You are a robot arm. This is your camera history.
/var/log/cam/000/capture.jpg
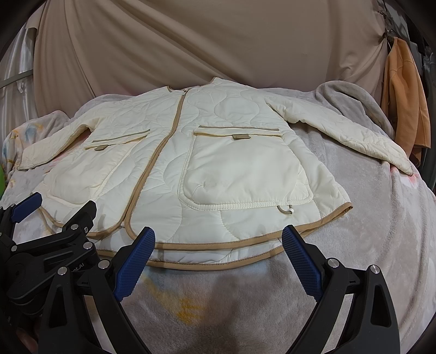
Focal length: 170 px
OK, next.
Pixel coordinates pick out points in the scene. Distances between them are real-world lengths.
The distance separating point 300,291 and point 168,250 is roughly 13.8 centimeters.
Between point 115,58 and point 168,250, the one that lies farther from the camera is point 115,58.
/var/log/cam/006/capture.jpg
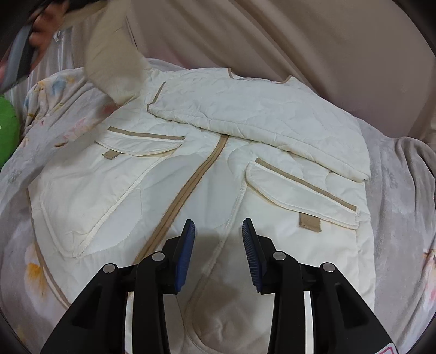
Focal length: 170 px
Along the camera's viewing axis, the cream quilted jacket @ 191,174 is 18.4 centimeters out.
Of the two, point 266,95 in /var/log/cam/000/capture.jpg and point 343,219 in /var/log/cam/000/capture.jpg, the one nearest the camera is point 343,219 in /var/log/cam/000/capture.jpg.
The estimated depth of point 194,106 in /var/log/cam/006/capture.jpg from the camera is 28.7 centimeters.
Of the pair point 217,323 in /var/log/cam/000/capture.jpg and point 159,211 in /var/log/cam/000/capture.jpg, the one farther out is point 159,211 in /var/log/cam/000/capture.jpg.
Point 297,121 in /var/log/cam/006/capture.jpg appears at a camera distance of 26.2 centimeters.
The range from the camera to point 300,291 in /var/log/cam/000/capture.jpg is 12.5 centimeters.
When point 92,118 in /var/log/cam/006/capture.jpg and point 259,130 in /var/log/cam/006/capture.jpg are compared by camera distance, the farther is point 92,118 in /var/log/cam/006/capture.jpg.
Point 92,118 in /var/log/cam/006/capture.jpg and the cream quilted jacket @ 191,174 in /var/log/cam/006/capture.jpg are 37.4 centimeters apart.
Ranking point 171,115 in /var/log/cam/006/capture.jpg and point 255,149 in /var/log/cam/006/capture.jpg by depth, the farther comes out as point 171,115 in /var/log/cam/006/capture.jpg.
